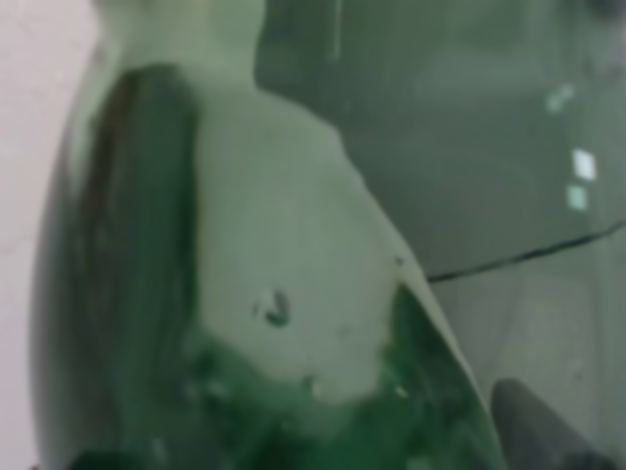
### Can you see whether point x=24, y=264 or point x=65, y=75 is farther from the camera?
Point x=65, y=75.

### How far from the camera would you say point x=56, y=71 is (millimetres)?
Approximately 225mm.

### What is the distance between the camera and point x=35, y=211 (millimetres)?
Approximately 201mm.

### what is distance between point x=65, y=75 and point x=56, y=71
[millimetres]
Approximately 4mm.

